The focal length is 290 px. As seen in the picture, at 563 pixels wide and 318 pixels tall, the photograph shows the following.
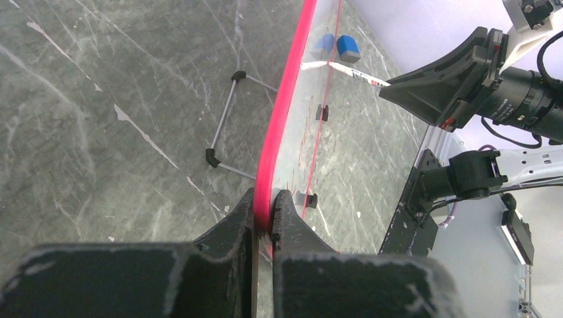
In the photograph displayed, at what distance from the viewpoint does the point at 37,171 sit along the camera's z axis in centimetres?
26.5

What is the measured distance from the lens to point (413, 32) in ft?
2.312

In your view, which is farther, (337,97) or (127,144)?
(337,97)

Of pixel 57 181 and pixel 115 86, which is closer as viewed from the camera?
pixel 57 181

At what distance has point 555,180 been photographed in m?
0.470

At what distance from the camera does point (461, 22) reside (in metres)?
0.637

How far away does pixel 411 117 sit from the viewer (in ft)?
2.269

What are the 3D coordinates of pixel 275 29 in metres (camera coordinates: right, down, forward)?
(-0.010, -0.231, 0.501)

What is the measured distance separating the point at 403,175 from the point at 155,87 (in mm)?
501

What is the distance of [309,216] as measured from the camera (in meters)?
0.433

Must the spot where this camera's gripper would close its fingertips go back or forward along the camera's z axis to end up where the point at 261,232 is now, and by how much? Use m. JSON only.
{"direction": "back", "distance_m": 0.040}

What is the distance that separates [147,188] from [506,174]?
0.569 meters

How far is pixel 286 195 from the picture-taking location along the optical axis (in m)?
0.128

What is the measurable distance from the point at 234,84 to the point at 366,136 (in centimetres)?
28.8

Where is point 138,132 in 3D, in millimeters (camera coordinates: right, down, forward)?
(-162, -32, 325)

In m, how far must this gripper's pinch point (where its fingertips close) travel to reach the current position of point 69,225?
0.231

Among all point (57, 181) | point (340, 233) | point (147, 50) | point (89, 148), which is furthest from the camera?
point (340, 233)

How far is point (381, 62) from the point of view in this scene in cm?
68.5

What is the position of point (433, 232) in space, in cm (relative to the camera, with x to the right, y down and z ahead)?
(32.7, 15.2, 60.6)

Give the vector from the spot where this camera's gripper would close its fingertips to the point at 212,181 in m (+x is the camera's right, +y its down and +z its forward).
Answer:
(-0.079, 0.008, 0.212)

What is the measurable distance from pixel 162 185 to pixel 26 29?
8.19 inches

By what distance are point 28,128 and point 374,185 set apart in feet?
1.653

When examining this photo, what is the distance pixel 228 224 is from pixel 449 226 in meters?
0.700

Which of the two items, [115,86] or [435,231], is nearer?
[115,86]

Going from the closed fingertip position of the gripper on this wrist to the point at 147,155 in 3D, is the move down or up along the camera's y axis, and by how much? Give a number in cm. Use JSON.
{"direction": "up", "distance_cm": 2.4}

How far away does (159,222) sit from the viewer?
31.2 cm

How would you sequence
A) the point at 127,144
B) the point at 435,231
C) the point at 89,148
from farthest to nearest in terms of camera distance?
the point at 435,231, the point at 127,144, the point at 89,148
